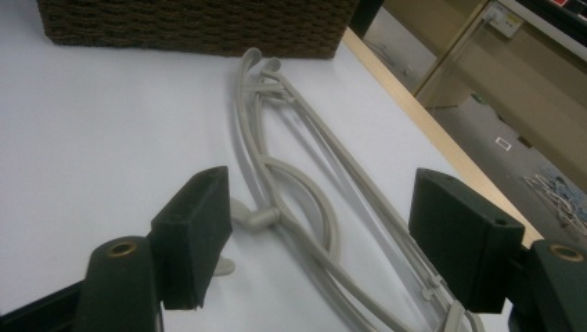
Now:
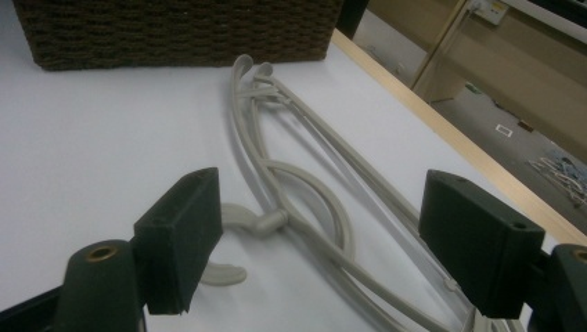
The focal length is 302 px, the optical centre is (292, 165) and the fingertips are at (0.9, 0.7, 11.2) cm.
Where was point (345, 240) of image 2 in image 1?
[332, 242]
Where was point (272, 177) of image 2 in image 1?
[268, 175]
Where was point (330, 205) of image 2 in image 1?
[321, 207]
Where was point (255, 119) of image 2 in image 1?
[258, 114]
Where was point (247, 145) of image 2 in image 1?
[247, 140]
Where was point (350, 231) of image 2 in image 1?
[338, 234]
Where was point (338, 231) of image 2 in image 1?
[326, 233]
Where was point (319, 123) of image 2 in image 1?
[319, 124]
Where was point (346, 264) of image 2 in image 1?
[329, 266]
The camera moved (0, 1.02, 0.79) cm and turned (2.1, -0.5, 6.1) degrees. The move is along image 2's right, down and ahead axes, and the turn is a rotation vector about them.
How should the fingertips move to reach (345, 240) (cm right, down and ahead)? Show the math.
In image 1: (332, 242)
Lens distortion: small
Corrected for the turn = (332, 242) rotated by (-2.1, 0.5, -6.1) degrees = (344, 249)
Disparity in y = 249 - 240 = 9 px, too small to triangulate
Estimated depth ~ 24.6 cm
Right of the camera = (x - centre x) * depth / focal length = (345 - 292) * 24.6 / 302 = 4.3 cm
Down from the camera = (y - centre y) * depth / focal length = (240 - 165) * 24.6 / 302 = 6.1 cm
Offset = (right, down, depth) - fingertips = (4.3, 6.1, 24.6) - (0.9, 0.7, 11.2) = (3.4, 5.4, 13.4) cm
Would the fingertips close on that exact spot? no
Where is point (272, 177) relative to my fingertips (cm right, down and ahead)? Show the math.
In image 1: (268, 175)
Lens distortion: small
Corrected for the turn = (268, 175) rotated by (-2.1, 0.5, -6.1) degrees = (272, 188)
Disparity in y = 188 - 177 = 11 px
Pixels from centre = 188 - 165 = 23 px
Depth = (focal length * move down - pixels from centre * move ahead) / disparity = (302 * 1.02 - 23 * 0.79) / 11 = (308.04 - 18.17) / 11 = 289.87 / 11 = 26.4 cm
Right of the camera = (x - centre x) * depth / focal length = (272 - 292) * 26.4 / 302 = -1.7 cm
Down from the camera = (y - centre y) * depth / focal length = (177 - 165) * 26.4 / 302 = 1.0 cm
Offset = (right, down, depth) - fingertips = (-1.7, 1.0, 26.4) - (0.9, 0.7, 11.2) = (-2.6, 0.3, 15.2) cm
Would the fingertips close on that exact spot? no
